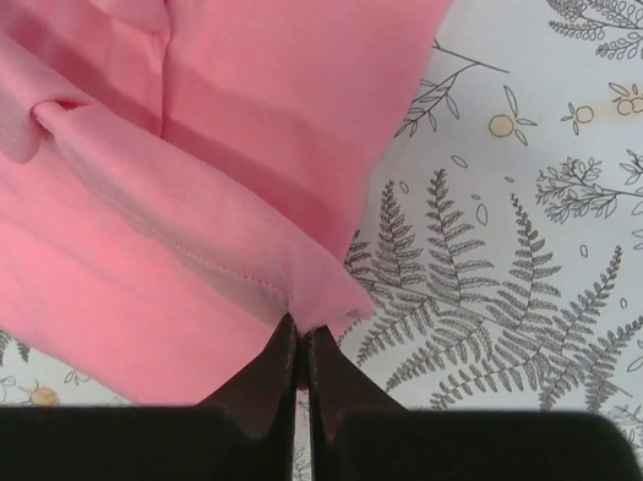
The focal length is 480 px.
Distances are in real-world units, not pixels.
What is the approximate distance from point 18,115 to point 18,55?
1.9 cm

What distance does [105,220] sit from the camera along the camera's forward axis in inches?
8.15

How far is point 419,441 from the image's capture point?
0.032 m

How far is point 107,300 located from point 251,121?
0.356ft

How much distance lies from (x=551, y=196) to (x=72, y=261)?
0.206 meters

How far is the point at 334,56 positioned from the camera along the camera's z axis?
0.180 m

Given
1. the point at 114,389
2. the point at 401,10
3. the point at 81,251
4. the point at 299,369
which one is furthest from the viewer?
the point at 114,389

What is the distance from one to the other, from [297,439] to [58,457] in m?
0.045

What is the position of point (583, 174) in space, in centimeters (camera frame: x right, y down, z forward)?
(9.5, -2.4, 17.8)

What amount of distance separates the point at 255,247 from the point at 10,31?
0.514ft

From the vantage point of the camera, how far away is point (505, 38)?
0.566ft

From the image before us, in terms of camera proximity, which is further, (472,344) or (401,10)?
(472,344)

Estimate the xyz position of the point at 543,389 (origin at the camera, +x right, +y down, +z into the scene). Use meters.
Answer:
(0.093, 0.063, 0.200)

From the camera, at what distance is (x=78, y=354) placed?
0.762ft

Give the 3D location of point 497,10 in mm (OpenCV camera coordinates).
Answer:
(61, -80, 171)

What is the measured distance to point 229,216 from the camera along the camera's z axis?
0.445 ft

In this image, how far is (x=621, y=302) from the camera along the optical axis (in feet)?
0.608

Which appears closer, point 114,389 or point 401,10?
point 401,10

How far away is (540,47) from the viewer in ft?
0.561

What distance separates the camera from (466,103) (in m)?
0.180

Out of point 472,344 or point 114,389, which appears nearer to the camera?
point 472,344

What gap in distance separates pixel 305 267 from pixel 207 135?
0.297ft

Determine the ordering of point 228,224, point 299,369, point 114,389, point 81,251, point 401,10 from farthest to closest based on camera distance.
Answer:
point 114,389
point 81,251
point 401,10
point 228,224
point 299,369
